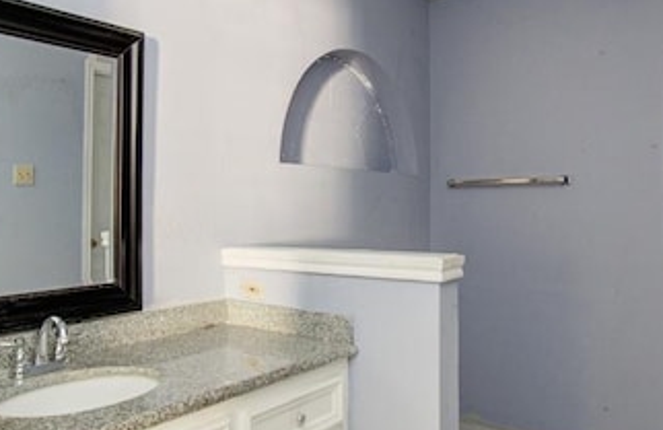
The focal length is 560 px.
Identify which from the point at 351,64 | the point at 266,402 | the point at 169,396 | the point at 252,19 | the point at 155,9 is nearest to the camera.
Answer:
the point at 169,396

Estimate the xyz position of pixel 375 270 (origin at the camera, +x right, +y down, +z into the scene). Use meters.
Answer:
(0.12, 0.16, 1.68)

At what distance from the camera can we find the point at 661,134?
2669 mm

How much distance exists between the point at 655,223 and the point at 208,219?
2.06 meters

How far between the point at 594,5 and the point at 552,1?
202 millimetres

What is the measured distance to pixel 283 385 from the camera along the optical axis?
1.52m

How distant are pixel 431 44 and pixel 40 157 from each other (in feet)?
8.13

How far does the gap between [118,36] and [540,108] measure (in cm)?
219

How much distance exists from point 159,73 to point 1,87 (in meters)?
0.51

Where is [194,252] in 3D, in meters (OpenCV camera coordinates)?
(-0.47, 0.12, 1.91)

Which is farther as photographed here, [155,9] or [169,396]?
[155,9]

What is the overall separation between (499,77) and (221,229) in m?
1.88

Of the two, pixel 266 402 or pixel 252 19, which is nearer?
pixel 266 402

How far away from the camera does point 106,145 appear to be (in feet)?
5.28

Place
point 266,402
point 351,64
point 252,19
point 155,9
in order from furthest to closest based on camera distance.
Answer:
point 351,64 → point 252,19 → point 155,9 → point 266,402

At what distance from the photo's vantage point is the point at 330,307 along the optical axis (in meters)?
1.79

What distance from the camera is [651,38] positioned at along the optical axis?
2678mm

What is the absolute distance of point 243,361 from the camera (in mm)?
1539

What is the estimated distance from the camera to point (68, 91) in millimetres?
1522

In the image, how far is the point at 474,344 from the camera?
3207 mm

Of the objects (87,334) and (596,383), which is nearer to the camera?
(87,334)

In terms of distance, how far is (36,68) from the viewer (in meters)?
1.44

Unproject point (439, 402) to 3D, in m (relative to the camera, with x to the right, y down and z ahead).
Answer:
(0.29, 0.52, 1.62)
